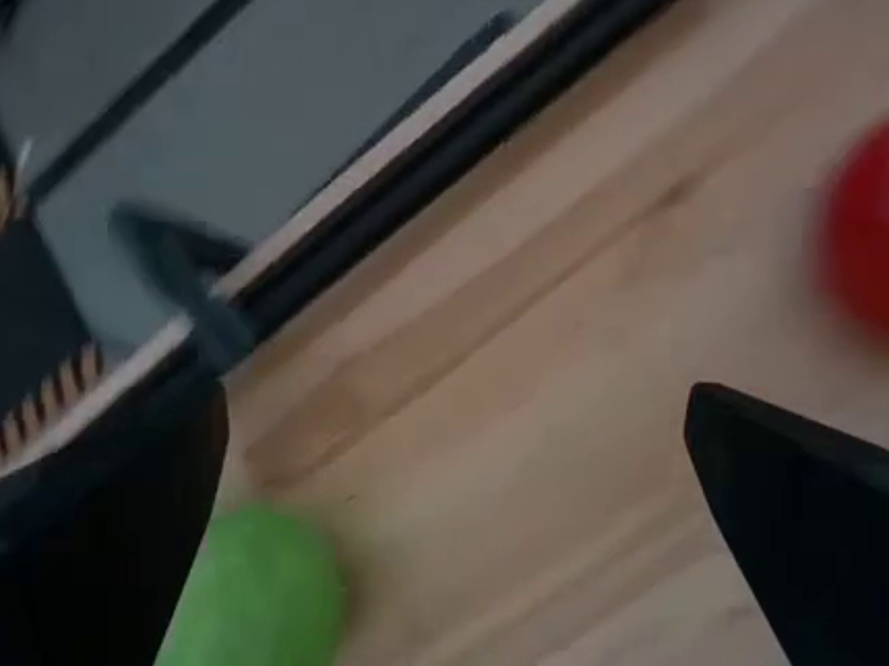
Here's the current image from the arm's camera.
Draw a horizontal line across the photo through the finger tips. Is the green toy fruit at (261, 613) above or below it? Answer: In the photo, the green toy fruit at (261, 613) is below the finger tips.
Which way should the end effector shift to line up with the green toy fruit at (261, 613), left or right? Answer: The green toy fruit at (261, 613)? left.
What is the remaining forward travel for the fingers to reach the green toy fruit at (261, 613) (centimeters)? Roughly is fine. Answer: About 10 centimeters, forward only.
